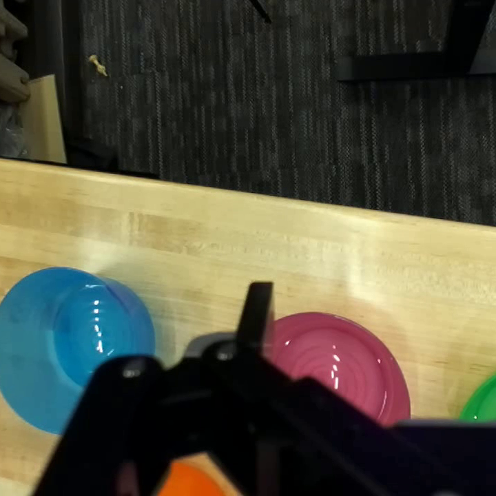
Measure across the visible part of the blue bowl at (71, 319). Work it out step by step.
Real size ≈ 12.1 cm
Edges: (1, 390), (123, 285)
Apparent size = √((123 - 1)² + (390 - 285)²) = 161 px
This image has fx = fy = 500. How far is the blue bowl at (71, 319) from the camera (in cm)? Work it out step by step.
Distance = focal length × real size / apparent size = 500 × 12.1 / 161 = 37.6 cm
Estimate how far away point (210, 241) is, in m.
0.383
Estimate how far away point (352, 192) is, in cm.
133.1
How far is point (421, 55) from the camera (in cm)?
125.4
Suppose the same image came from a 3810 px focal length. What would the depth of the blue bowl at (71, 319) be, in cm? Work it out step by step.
Distance = focal length × real size / apparent size = 3810 × 12.1 / 161 = 286.3 cm
